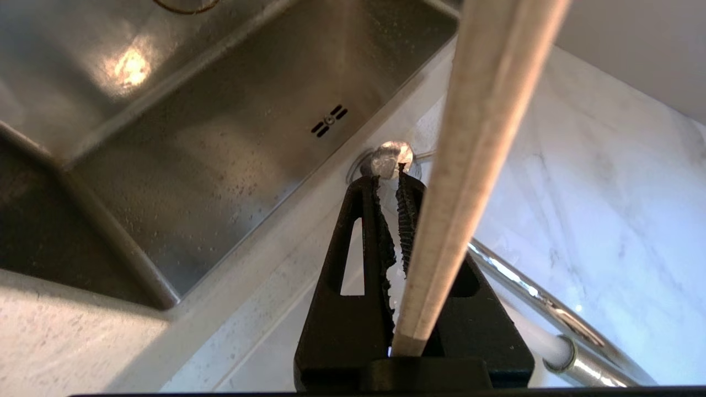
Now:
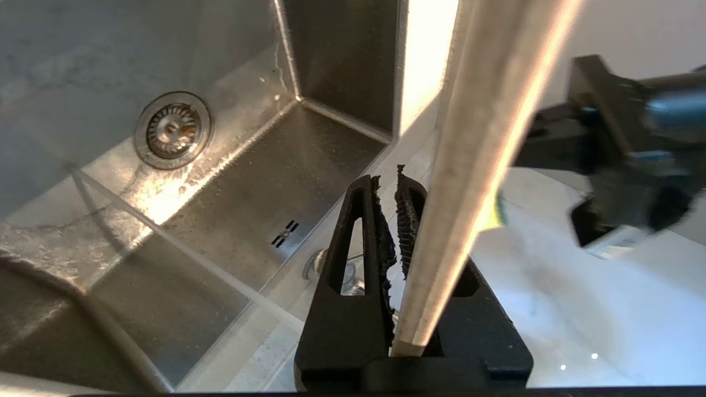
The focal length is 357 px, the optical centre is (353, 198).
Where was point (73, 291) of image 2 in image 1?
[49, 163]
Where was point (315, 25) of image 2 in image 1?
out of view
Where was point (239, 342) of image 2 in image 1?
[264, 249]
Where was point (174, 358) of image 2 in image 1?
[181, 260]
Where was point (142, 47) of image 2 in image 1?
out of view
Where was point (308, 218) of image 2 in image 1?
[359, 107]
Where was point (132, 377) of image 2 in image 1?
[126, 278]
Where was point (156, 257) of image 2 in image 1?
[160, 133]
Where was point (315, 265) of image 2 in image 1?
[364, 166]
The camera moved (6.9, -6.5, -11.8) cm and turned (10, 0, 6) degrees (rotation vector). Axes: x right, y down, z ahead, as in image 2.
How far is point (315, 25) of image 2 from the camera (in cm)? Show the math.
In image 1: out of view, so can't triangulate
Estimated depth ≈ 53.4 cm
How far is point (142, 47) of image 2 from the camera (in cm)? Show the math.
In image 1: out of view, so can't triangulate
Estimated depth ≈ 40.8 cm
